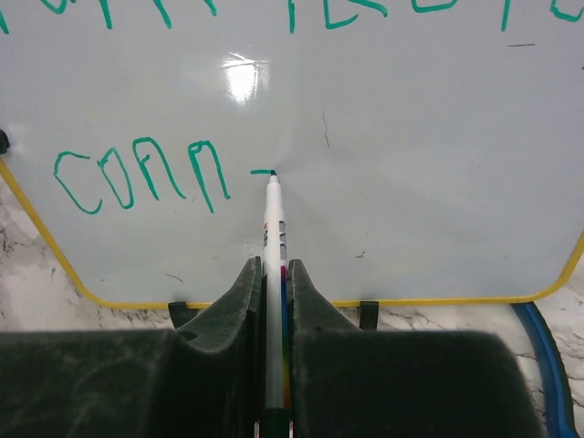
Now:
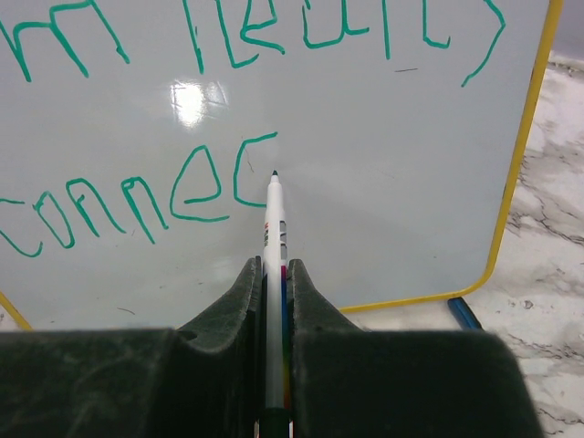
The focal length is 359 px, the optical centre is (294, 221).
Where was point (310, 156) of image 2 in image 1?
[393, 135]
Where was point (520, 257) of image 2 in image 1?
out of view
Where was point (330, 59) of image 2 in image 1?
[436, 27]
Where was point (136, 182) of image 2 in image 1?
[204, 147]
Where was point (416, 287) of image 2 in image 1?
[479, 287]
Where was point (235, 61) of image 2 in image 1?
[331, 21]
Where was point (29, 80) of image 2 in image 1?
[110, 27]
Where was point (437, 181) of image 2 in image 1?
[528, 175]
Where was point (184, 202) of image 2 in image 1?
[250, 172]
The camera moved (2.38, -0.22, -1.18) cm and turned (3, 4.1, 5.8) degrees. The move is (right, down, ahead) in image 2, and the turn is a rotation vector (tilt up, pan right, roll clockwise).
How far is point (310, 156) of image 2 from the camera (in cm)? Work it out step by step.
In image 1: (393, 135)
Lens distortion: small
Corrected for the turn = (393, 135) rotated by (-3, -4.1, -5.8) degrees = (357, 148)
Shift in x = 357 - 310 = 47 px
Pixels from centre = 357 - 294 = 63 px
Depth = (focal length * move right - pixels from centre * move ahead) / shift = (359 * 2.38 - 63 * (-1.18)) / 47 = (854.42 - (-74.34)) / 47 = 928.76 / 47 = 19.8 cm
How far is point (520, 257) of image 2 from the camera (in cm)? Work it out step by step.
In image 1: out of view, so can't triangulate
Estimated depth ~ 30.0 cm
